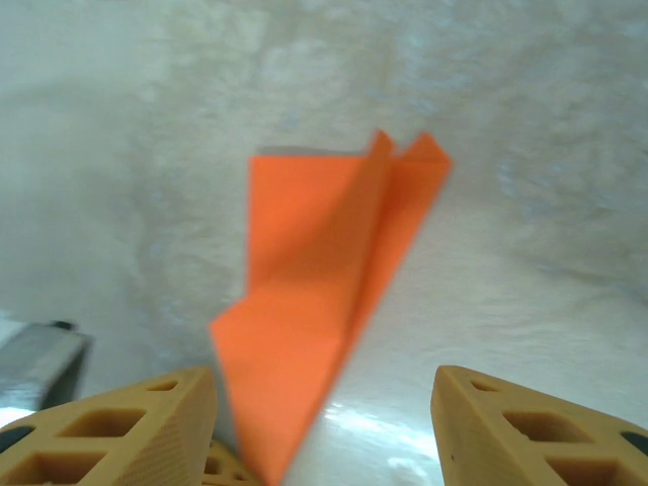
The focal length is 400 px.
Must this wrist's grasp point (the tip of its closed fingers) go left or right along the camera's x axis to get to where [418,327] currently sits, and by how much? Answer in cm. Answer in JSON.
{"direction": "right", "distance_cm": 3.4}

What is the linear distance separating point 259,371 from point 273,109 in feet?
0.366

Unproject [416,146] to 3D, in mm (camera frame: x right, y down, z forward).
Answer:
(32, -32, 136)

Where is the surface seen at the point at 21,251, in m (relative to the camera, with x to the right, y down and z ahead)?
(-0.229, 0.008, 0.302)

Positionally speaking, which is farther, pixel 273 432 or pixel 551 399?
pixel 273 432

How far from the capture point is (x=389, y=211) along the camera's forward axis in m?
0.141

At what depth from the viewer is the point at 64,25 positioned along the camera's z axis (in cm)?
24.4

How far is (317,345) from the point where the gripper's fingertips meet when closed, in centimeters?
6.5

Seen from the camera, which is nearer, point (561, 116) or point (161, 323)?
point (561, 116)

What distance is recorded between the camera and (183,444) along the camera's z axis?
0.248ft

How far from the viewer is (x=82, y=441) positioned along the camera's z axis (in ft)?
0.198

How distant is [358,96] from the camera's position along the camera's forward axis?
0.146 m

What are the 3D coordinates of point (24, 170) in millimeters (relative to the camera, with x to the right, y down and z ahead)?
(-217, -51, 289)

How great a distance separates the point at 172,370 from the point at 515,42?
0.215 m

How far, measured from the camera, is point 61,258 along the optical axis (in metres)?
0.271

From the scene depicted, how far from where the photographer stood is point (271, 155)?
0.169 m

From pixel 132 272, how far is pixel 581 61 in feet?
0.748

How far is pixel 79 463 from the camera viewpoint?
60 millimetres

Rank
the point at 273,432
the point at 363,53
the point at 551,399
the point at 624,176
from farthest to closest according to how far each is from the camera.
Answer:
the point at 273,432 > the point at 363,53 > the point at 624,176 > the point at 551,399

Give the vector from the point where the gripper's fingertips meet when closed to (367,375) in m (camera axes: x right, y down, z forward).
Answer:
(0.017, 0.018, 0.060)

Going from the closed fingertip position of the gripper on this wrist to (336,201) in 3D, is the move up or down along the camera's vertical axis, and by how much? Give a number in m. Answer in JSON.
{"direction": "up", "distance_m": 0.049}

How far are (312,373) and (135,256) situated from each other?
0.426ft

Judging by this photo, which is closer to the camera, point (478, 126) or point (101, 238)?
point (478, 126)

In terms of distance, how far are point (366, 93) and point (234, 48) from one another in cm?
7.0

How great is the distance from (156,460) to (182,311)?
0.151m

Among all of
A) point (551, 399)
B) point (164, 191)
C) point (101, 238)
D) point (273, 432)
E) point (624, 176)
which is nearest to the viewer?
point (551, 399)

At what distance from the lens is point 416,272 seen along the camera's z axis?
140mm
